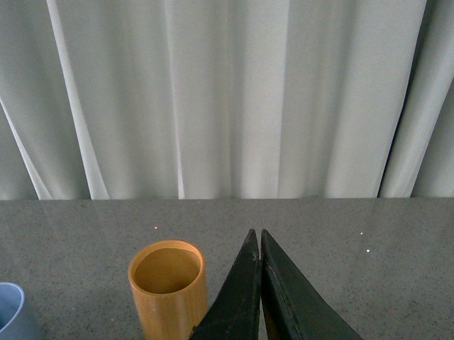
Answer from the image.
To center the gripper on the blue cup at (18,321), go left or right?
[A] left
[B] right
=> A
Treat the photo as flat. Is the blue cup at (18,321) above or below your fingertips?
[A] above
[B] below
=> B
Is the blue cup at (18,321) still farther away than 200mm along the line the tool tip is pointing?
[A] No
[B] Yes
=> A
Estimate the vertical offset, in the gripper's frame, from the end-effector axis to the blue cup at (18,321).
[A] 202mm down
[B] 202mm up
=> A
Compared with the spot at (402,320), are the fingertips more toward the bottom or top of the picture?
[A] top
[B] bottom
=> A
